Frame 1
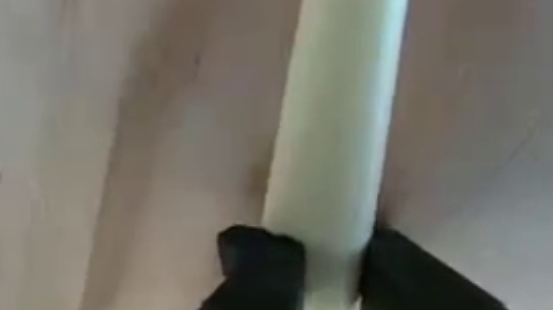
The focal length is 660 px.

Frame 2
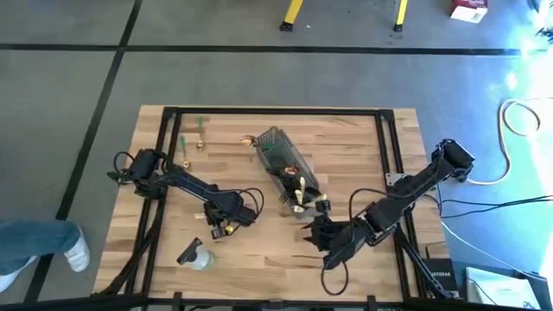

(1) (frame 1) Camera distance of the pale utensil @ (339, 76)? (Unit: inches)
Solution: 3.3 in
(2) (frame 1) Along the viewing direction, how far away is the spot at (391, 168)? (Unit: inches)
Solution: 3.8 in
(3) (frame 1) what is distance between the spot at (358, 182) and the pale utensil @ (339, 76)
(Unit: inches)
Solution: 0.6 in
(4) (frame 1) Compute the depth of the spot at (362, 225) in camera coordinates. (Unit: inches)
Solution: 3.8 in
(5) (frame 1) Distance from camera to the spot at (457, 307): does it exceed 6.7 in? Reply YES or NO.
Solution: NO
